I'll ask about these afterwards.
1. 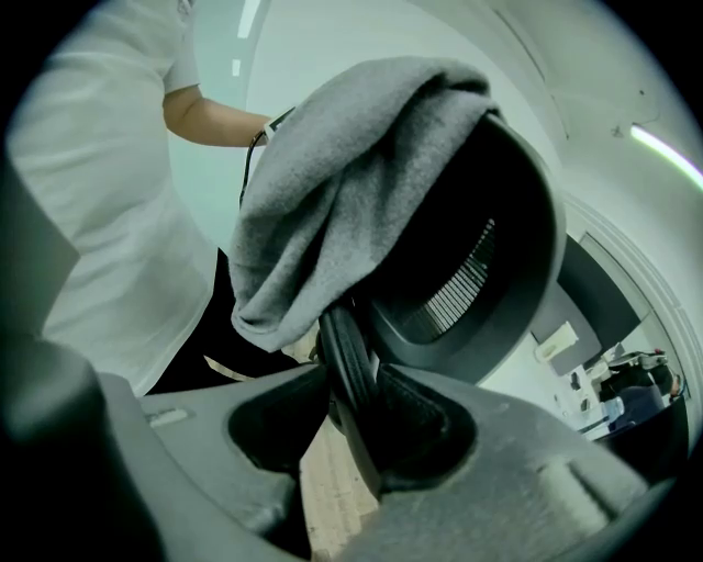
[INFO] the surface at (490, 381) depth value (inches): 15
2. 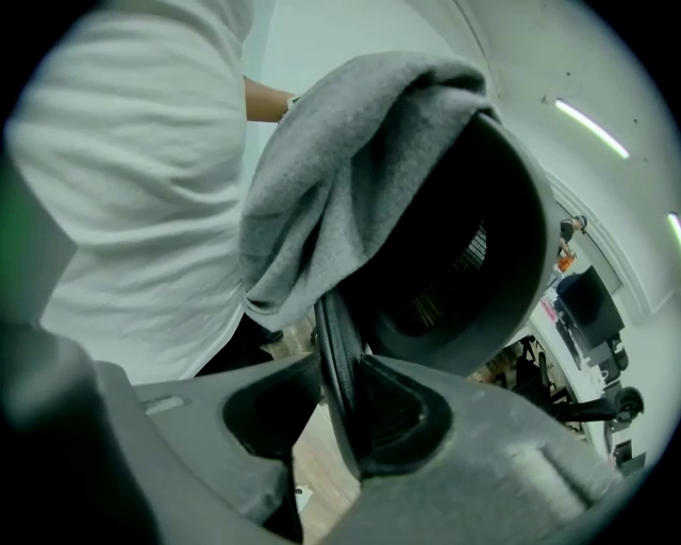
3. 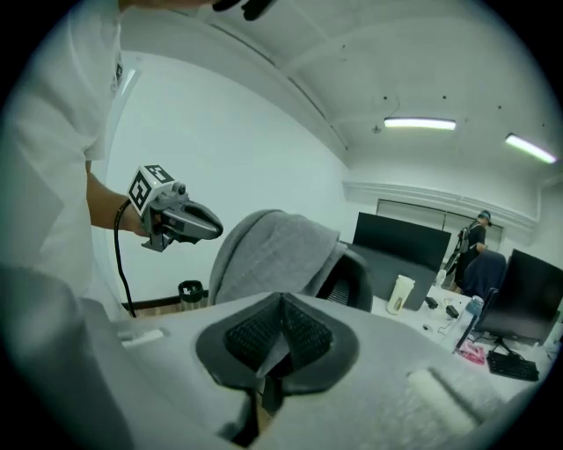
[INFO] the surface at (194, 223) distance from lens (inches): 9
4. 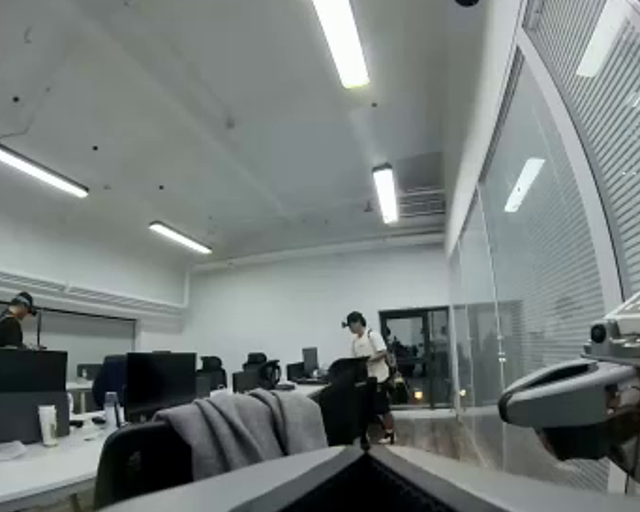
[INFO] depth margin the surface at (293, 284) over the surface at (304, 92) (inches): 94
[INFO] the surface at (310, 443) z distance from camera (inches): 12
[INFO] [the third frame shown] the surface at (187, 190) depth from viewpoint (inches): 47
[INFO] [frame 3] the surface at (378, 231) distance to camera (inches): 32
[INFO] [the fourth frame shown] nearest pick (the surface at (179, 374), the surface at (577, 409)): surface at (577, 409)
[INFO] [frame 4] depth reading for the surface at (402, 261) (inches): 186
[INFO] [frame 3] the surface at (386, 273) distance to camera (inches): 25
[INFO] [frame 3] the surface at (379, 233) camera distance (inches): 31
